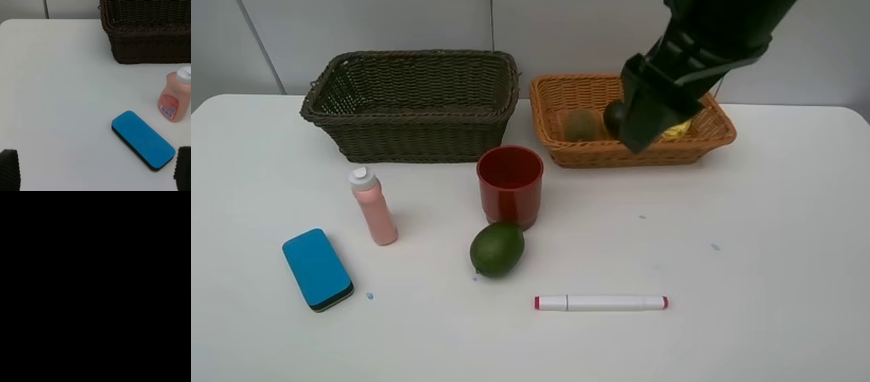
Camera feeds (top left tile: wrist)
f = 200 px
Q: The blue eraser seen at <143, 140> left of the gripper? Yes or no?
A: no
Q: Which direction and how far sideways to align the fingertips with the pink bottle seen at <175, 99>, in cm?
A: right: 16.1 cm
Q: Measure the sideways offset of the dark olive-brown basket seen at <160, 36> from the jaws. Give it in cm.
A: right: 15.9 cm
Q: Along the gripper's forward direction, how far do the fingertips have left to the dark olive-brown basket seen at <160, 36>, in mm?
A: around 364 mm
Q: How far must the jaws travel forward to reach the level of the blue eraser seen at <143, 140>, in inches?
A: around 8.8 in
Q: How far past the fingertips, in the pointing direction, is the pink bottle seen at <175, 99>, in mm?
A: around 250 mm
